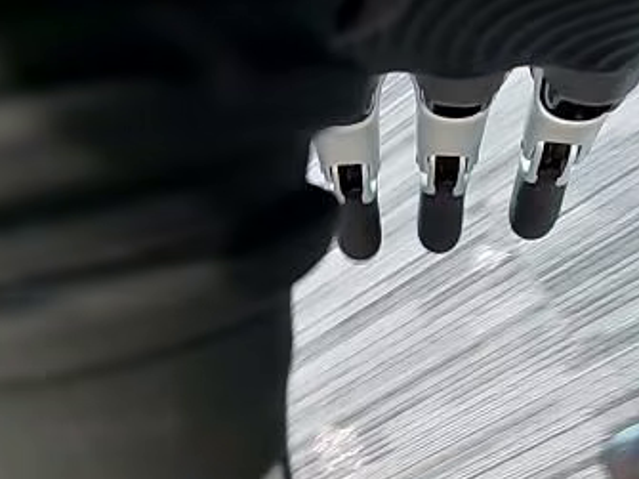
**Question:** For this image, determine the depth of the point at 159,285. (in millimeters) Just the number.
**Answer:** 54

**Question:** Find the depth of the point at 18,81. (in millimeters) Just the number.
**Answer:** 47

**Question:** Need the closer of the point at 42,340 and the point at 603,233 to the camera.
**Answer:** point at 42,340

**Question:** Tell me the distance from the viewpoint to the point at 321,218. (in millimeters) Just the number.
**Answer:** 67

